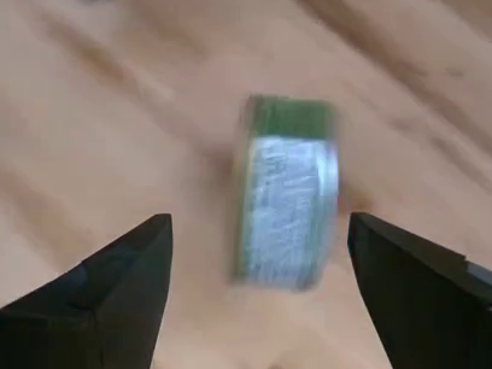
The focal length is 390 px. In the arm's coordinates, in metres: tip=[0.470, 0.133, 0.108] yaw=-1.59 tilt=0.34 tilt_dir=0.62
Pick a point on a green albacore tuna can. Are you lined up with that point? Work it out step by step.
Green albacore tuna can: at (287, 154)
Going straight down, the gripper lands at: (276, 206)
Offset right in the image ≈ 0.004 m
Offset up in the image ≈ 0.019 m
Image right, in the arm's axes = (cos(yaw), sin(yaw)) = (cos(-1.59), sin(-1.59)) = (-0.019, -1.000)
Image up, in the arm's axes = (-sin(yaw), cos(yaw)) = (1.000, -0.019)
Move = offset right · image right + offset up · image up = 0.004 · (-0.019, -1.000) + 0.019 · (1.000, -0.019) = (0.019, -0.004) m
Target = tip + move = (0.470, 0.133) + (0.019, -0.004) = (0.489, 0.129) m
Distance to move = √(0.019² + (-0.004)²) = 0.019 m
Lined up (within 0.02 m)? 0.019 < 0.02, so yes
